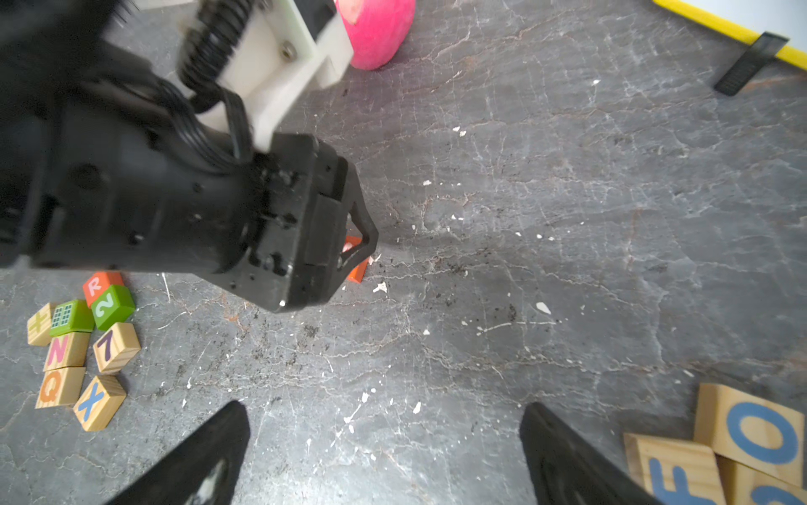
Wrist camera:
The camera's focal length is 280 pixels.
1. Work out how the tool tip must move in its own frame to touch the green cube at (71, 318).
left 306 millimeters, down 86 millimeters, forward 151 millimeters
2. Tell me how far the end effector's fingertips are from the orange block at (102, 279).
about 343 millimeters
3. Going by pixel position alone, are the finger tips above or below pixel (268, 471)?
above
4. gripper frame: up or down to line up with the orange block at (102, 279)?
down
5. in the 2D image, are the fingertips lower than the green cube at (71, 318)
yes
